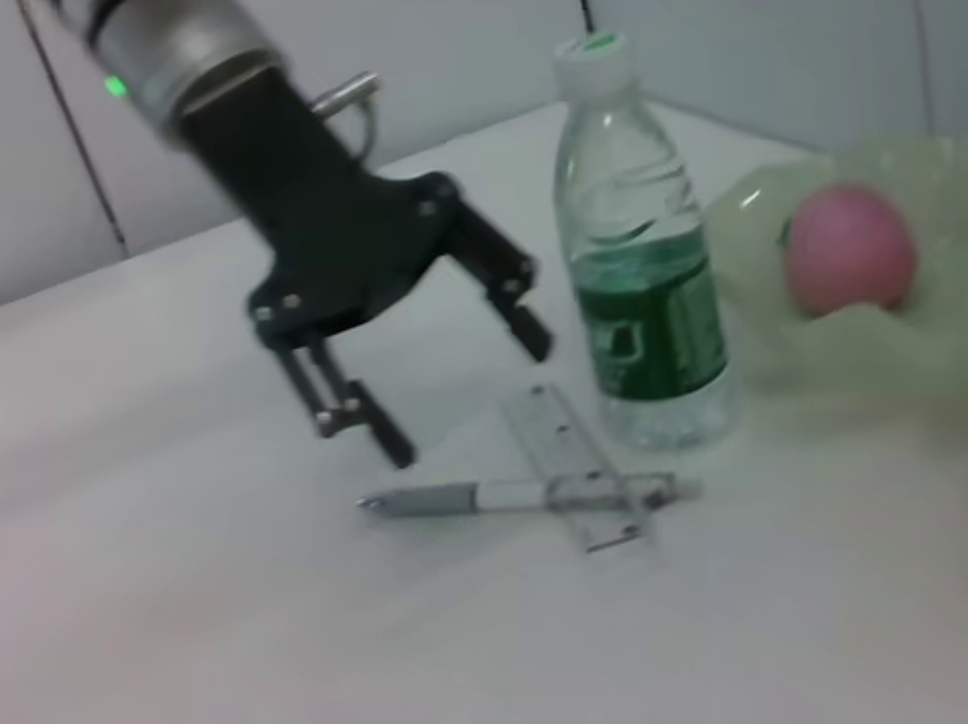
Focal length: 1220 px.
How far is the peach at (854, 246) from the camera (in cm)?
56.9
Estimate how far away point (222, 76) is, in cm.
43.4
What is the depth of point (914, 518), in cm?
46.1
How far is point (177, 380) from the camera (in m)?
0.698
